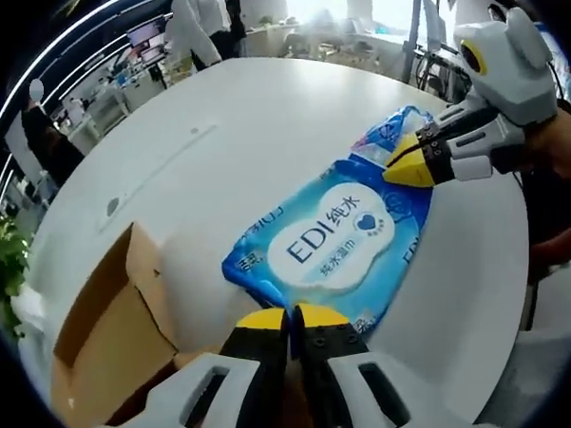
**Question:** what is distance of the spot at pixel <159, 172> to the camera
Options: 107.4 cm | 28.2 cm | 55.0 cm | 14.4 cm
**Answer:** 28.2 cm

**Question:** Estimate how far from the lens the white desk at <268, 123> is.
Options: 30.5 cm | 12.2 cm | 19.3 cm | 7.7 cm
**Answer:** 30.5 cm

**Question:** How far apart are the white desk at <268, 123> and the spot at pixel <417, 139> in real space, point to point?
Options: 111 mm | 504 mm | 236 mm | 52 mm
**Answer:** 236 mm

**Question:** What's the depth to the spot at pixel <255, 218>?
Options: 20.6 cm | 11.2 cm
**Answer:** 20.6 cm

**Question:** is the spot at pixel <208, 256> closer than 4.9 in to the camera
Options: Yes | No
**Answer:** No

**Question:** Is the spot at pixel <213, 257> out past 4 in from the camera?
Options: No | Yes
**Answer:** Yes

